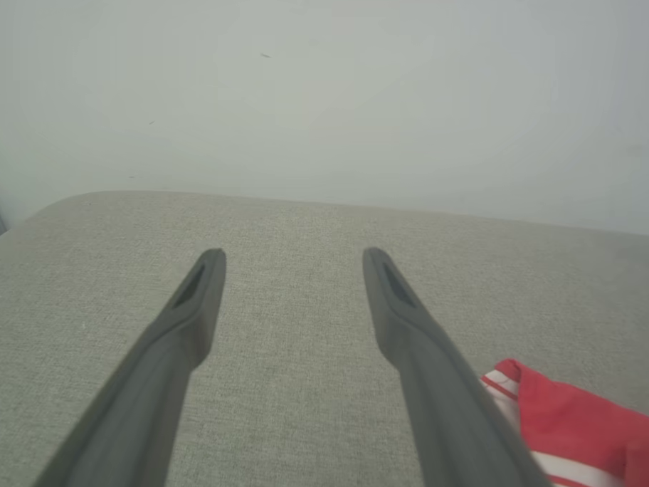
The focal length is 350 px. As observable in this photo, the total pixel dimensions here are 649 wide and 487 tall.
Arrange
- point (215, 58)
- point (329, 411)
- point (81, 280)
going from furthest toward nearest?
point (215, 58) > point (81, 280) > point (329, 411)

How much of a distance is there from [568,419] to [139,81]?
0.703 m

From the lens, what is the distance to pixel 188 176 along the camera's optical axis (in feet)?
2.210

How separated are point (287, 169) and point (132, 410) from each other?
2.025ft

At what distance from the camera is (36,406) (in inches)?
8.17

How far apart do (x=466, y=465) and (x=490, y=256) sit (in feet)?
1.190

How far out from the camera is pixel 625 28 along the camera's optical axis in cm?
50.4

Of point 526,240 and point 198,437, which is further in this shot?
point 526,240

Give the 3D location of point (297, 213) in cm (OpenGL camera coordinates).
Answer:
(-3.5, 3.9, -44.6)

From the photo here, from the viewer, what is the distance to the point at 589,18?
1.637ft

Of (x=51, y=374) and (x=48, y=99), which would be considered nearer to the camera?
(x=51, y=374)

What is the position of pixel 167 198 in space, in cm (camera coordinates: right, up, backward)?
(-22.0, 6.4, -47.4)

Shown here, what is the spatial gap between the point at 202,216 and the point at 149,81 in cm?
32.1

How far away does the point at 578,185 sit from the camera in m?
0.647

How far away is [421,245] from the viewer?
389mm

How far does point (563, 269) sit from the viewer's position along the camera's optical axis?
1.222 ft

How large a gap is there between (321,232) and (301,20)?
1.126ft

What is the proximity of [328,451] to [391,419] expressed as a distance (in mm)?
44

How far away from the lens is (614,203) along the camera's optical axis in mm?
663

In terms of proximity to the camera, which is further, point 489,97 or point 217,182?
point 217,182

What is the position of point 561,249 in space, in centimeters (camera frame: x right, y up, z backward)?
(27.2, -0.7, -41.1)

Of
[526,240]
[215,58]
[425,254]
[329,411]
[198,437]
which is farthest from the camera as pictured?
[215,58]

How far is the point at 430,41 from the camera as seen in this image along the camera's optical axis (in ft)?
1.715
